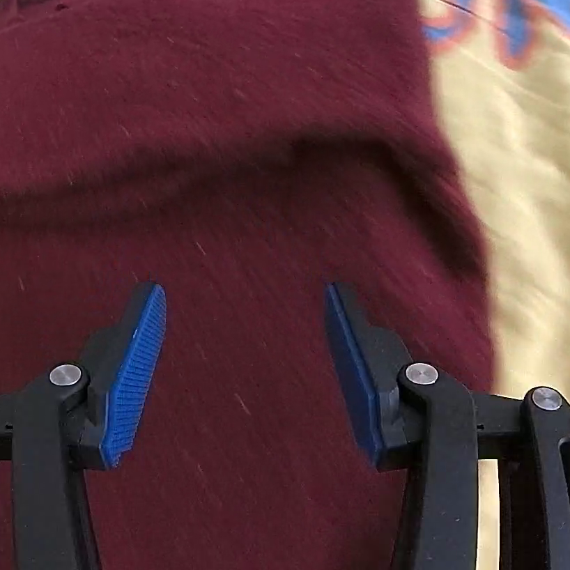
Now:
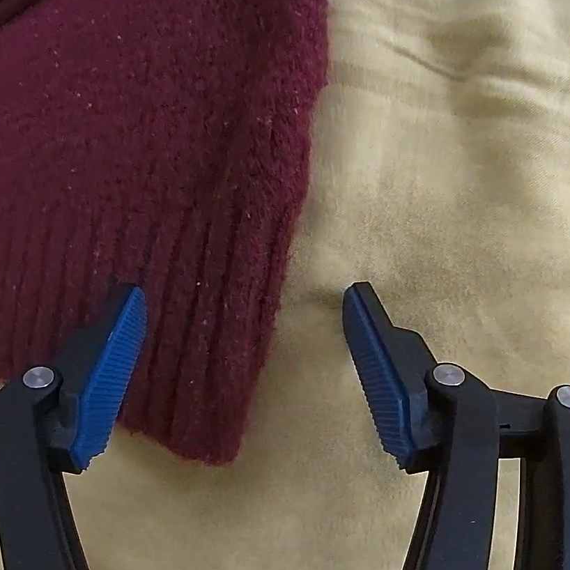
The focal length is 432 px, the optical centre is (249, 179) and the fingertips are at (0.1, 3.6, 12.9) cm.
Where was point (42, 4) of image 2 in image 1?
[111, 235]
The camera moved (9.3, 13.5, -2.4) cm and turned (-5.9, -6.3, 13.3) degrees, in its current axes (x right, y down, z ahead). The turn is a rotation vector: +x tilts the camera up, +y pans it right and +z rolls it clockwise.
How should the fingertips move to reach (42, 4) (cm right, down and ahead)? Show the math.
Same point in image 1: (111, 235)
Lens distortion: too large to triangulate
Estimated depth ≈ 23.4 cm
Right of the camera ≈ -13.1 cm
Down from the camera ≈ -11.1 cm
From the fingertips = (right, down, depth) - fingertips = (-13.1, -11.1, 23.4) - (0.1, 3.6, 12.9) = (-13.2, -14.7, 10.5) cm
If I closed now, would that point be between the fingertips? no
